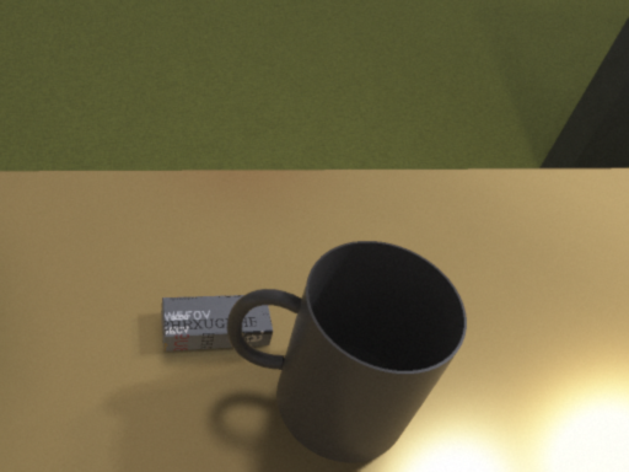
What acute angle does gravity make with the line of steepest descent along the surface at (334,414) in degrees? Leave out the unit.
1
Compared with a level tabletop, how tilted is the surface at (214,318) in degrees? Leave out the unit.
0
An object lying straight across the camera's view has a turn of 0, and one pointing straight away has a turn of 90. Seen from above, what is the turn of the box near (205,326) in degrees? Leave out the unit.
12
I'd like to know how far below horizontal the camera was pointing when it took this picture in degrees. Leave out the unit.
44
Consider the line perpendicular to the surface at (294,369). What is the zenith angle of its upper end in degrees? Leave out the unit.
89
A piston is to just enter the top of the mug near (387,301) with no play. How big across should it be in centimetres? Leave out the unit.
9.4
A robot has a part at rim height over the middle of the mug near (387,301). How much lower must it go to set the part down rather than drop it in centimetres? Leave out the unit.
10.9
